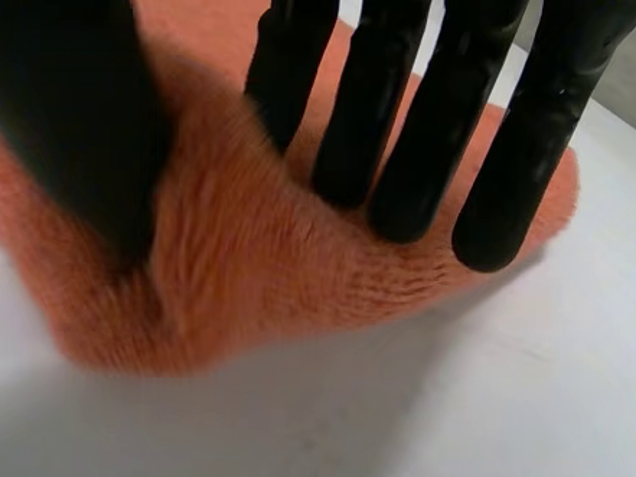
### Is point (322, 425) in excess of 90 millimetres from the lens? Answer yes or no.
yes

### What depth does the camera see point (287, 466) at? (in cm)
11.2 centimetres

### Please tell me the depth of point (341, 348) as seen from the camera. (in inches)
5.7 inches

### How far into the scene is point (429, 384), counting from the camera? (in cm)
14.8 centimetres

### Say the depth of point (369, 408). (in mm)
133 millimetres

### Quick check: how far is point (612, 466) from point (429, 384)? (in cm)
5.9 centimetres

